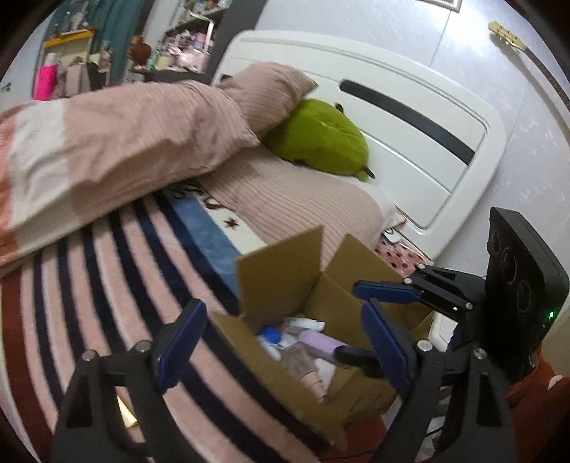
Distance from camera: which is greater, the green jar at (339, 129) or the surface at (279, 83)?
not in this picture
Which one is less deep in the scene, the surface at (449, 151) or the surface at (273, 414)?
surface at (273, 414)
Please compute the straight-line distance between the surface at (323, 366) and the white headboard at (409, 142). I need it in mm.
672
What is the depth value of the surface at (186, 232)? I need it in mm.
425
